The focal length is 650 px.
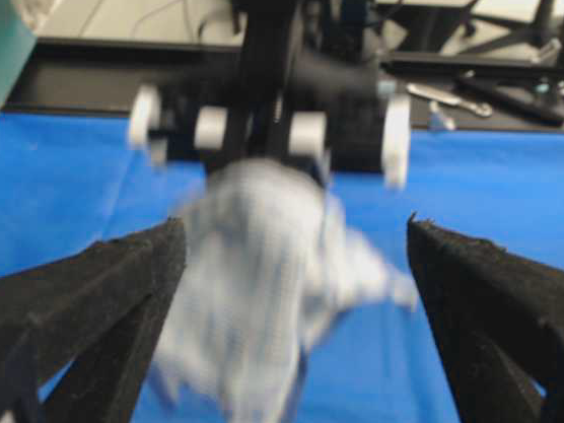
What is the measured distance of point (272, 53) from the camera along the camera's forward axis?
1.090 feet

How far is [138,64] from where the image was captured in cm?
86.2

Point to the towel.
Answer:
[267,287]

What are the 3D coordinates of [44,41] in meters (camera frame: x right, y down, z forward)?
(-0.322, -0.231, 0.872)

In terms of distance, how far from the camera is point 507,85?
0.86m

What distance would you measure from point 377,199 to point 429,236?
50.9 centimetres

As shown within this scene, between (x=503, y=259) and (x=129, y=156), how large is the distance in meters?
0.60

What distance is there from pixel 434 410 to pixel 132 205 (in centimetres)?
33.9

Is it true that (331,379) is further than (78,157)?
No

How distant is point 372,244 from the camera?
599mm

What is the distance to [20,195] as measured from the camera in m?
0.64

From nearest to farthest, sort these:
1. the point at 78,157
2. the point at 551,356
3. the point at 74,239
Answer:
the point at 551,356
the point at 74,239
the point at 78,157

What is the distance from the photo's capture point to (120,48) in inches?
34.09

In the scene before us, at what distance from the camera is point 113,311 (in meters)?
0.12

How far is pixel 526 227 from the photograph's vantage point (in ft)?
2.04

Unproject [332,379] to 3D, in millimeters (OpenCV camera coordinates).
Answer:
(38, 128, 489)

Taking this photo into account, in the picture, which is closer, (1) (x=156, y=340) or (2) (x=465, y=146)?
(1) (x=156, y=340)

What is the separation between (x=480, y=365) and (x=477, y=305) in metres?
0.02
